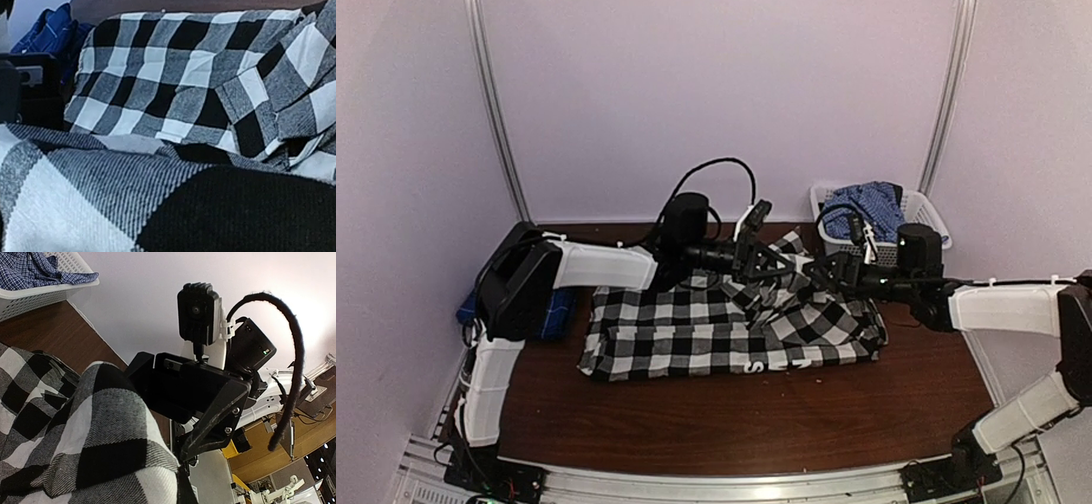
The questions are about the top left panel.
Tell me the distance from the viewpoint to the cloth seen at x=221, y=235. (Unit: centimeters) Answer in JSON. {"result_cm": 7.1}
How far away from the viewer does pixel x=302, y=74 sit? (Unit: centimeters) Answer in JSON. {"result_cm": 27.6}
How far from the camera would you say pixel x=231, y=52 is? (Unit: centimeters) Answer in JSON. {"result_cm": 35.0}
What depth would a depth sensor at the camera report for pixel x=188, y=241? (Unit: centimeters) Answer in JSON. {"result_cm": 7.1}
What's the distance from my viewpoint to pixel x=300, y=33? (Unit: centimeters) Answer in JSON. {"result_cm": 28.1}
